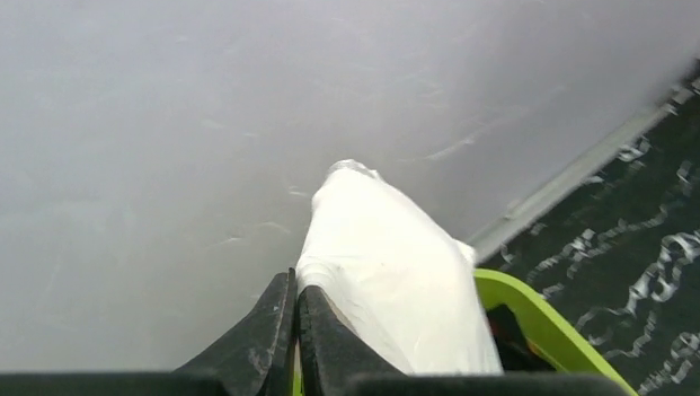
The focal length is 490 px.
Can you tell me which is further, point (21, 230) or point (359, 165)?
point (359, 165)

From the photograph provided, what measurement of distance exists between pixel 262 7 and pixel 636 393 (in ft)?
1.39

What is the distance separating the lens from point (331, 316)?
0.10m

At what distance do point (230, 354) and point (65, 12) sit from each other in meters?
0.20

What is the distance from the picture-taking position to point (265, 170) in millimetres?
332

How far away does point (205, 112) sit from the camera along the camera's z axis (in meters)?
0.28

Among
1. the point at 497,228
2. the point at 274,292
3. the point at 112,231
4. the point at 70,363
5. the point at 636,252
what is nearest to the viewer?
the point at 274,292

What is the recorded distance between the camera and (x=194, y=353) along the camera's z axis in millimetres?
416

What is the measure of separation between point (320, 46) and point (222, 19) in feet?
0.22

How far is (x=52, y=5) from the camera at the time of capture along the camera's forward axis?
0.664ft

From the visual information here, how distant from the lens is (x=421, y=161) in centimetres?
43.0

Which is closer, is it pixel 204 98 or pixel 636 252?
pixel 204 98

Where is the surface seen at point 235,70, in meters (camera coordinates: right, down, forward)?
(-0.065, -0.072, 0.273)

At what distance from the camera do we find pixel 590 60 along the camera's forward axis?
48.2cm

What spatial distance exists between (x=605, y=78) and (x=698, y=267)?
0.20 m

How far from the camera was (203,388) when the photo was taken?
34mm

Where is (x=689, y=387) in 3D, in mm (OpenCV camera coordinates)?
(278, 156, 417)
